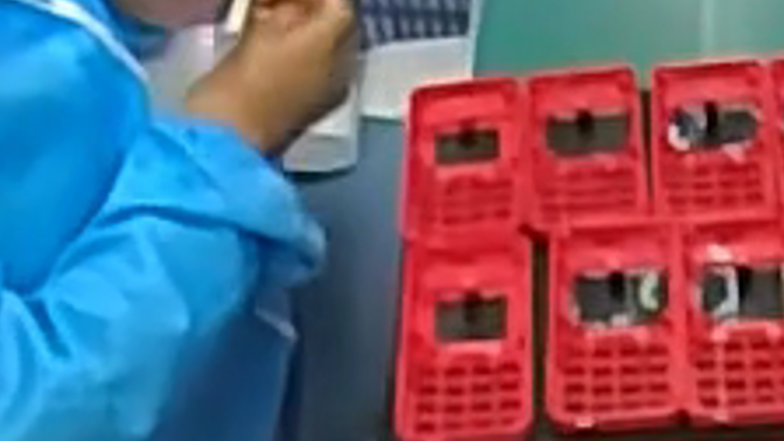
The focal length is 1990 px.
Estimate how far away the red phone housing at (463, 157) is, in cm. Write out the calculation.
Endpoints: (463, 79), (463, 232)
Actual size ≈ 8.0 cm
Size in the image = 232 - 79 = 153 px
Depth = focal length * actual size / size in the image = 1990 * 8.0 / 153 = 104.1 cm
